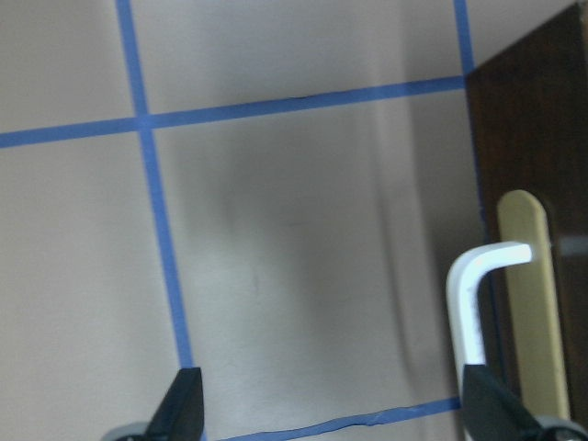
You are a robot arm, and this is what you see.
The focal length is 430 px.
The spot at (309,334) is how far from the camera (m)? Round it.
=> 0.34
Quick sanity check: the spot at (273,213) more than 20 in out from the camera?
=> No
